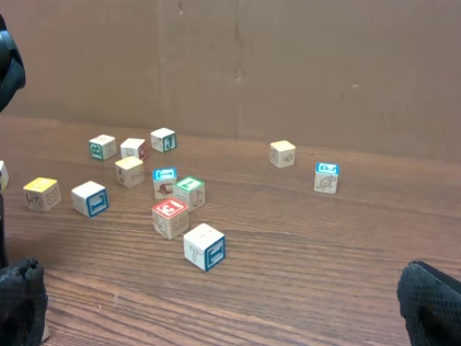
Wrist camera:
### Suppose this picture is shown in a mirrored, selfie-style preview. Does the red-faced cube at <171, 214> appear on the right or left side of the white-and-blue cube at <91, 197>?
left

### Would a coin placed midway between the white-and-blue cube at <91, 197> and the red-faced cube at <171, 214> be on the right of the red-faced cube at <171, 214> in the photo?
no

